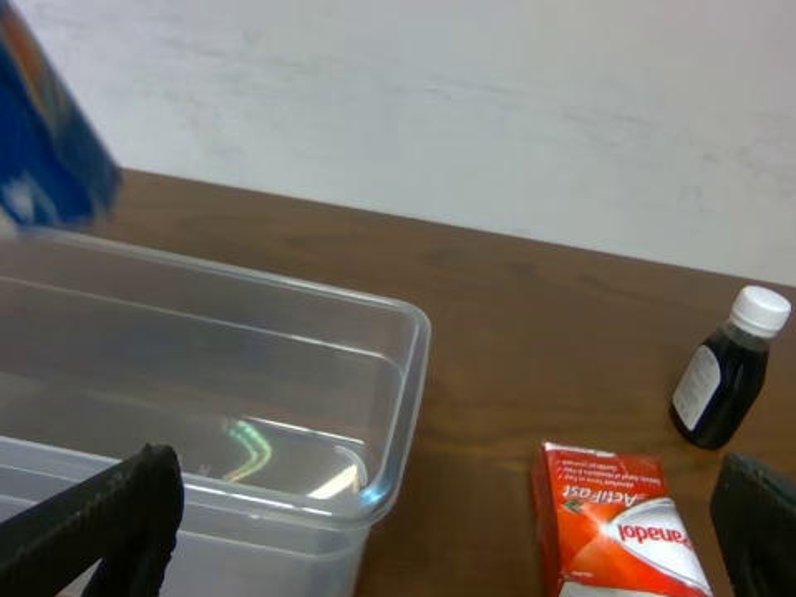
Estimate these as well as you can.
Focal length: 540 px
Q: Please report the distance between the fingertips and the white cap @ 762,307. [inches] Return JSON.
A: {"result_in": 11.9}
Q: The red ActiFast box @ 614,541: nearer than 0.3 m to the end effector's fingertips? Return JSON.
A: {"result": true}
